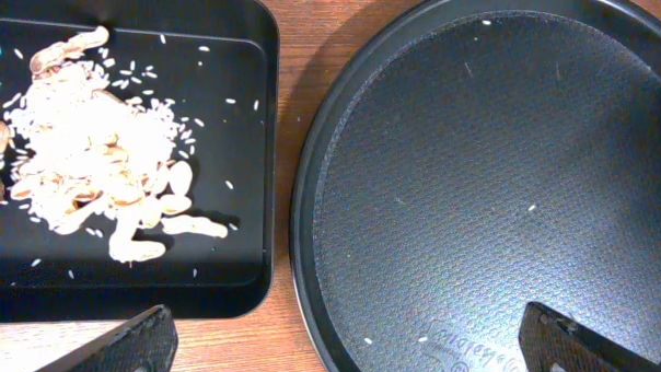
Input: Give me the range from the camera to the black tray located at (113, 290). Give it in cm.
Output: Maybe 22.6 cm.
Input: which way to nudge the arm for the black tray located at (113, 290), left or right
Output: I'm going with left.
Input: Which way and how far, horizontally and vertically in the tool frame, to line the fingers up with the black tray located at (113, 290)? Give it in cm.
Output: It's 15.2 cm left and 8.1 cm down in the gripper's frame.
